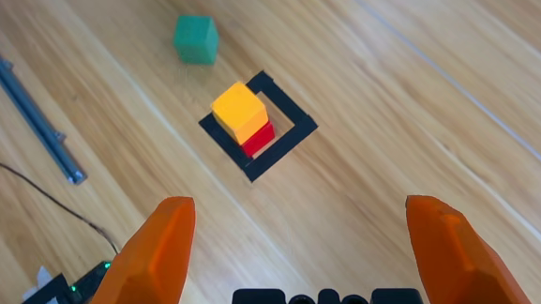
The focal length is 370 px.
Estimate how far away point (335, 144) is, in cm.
42.4
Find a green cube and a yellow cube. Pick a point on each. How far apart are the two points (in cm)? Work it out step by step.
Green cube: at (196, 35), depth: about 42.5 cm
Yellow cube: at (237, 110), depth: about 35.6 cm
Offset across the image: about 11.7 cm
Depth offset = 42.5 - 35.6 = 6.9 cm
Straight-line distance = sqrt(offset across the image^2 + depth offset^2) = sqrt(11.7^2 + 6.9^2) = 13.6 cm
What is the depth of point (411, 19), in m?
0.457
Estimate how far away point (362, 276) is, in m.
0.387
